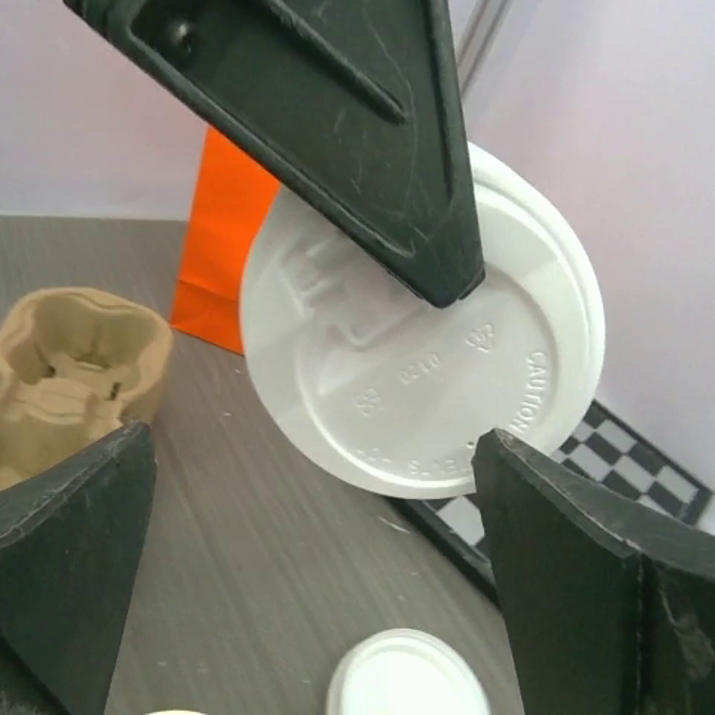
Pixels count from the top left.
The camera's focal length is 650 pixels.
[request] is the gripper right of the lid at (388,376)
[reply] no
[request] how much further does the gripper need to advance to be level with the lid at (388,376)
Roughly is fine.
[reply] 12 millimetres
